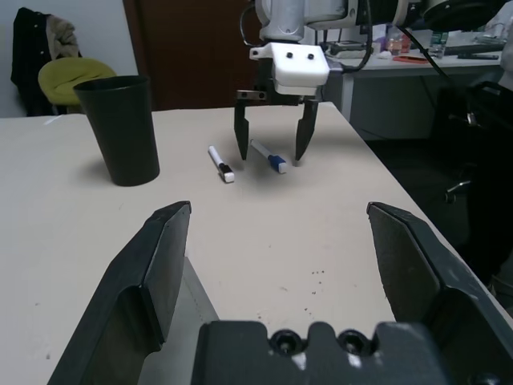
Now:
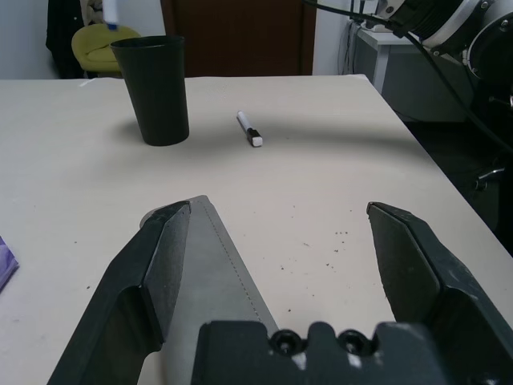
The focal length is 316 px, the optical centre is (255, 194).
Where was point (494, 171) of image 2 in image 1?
[461, 184]
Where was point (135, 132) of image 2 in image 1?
[102, 172]
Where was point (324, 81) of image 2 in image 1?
[293, 110]
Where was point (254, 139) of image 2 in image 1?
[226, 174]
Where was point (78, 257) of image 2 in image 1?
[39, 319]
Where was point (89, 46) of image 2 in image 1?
[57, 80]
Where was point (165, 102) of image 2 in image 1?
[133, 142]
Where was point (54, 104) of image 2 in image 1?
[16, 145]
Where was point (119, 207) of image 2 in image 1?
[85, 257]
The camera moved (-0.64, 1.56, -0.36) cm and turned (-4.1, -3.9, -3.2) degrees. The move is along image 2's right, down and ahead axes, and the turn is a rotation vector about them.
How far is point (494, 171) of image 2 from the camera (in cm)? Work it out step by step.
In image 1: (461, 184)
Lens distortion: small
Corrected for the turn = (461, 184) rotated by (4.1, 3.9, 3.2) degrees = (495, 173)
Parallax in y = 173 - 171 = 2 px, too small to triangulate
Depth by eye ≈ 154.5 cm
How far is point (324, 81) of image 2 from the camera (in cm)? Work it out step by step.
In image 1: (293, 110)
Lens distortion: small
Corrected for the turn = (293, 110) rotated by (4.1, 3.9, 3.2) degrees = (322, 87)
Parallax in y = 87 - 81 = 6 px, too small to triangulate
Depth by eye ≈ 63.3 cm
